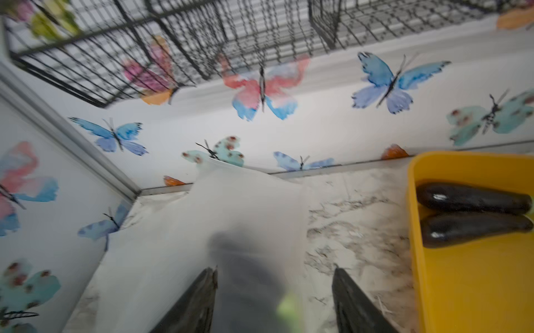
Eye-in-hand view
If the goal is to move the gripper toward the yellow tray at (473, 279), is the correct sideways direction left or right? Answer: right
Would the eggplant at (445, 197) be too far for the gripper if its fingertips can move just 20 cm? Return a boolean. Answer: true
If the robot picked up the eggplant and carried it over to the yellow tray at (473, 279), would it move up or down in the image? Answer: down
